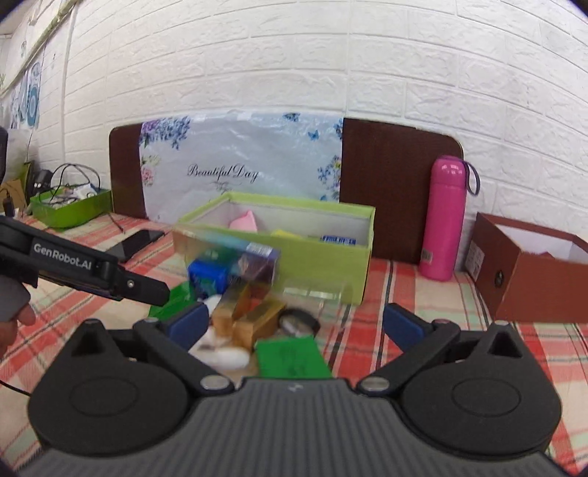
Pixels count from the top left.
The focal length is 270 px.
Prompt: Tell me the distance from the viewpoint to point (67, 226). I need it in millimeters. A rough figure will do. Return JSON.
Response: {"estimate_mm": 542}

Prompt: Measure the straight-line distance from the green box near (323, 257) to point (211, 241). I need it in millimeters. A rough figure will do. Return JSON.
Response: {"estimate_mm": 136}

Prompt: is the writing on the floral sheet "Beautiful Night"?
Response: No, it says "Beautiful Day".

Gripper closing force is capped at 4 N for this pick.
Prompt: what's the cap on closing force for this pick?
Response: The closing force is capped at 4 N.

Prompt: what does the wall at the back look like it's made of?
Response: white-painted brick

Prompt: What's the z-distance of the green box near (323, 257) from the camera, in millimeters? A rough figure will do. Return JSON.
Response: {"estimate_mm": 326}

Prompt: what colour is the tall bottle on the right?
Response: pink

